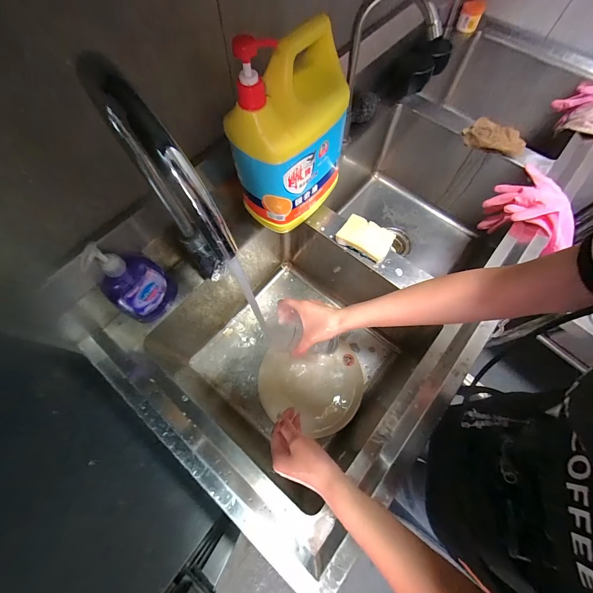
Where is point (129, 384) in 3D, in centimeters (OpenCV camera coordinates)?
(-28.7, 15.1, 49.1)

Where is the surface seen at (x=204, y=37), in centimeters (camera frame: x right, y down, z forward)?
(-12.7, -35.7, 39.3)

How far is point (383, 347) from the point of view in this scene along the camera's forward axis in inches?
30.86

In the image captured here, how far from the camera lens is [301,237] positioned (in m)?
0.699

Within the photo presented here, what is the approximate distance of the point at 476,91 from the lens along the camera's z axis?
104.3 centimetres

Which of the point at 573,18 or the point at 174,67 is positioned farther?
the point at 573,18

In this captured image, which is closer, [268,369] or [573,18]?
[268,369]

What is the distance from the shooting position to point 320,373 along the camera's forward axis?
72.7 cm

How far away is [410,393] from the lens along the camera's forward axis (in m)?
0.489

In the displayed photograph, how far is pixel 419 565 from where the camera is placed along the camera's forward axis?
0.290 metres

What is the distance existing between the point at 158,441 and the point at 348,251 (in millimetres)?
486

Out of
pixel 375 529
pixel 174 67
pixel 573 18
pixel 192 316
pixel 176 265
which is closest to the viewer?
pixel 375 529

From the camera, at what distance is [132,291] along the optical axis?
1.484 feet

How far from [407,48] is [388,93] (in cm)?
10.0

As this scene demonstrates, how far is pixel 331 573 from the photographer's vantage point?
1.287 feet

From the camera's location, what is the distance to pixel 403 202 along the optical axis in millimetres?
978

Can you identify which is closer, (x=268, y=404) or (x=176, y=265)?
(x=176, y=265)

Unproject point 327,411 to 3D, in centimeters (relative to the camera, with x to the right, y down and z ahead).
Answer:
(7.6, 27.8, 69.2)

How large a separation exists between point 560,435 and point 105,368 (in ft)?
2.153

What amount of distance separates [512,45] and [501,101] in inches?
6.13

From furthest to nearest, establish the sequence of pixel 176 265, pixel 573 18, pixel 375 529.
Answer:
1. pixel 573 18
2. pixel 176 265
3. pixel 375 529

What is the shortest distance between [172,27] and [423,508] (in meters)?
0.951

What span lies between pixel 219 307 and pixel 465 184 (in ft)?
2.548
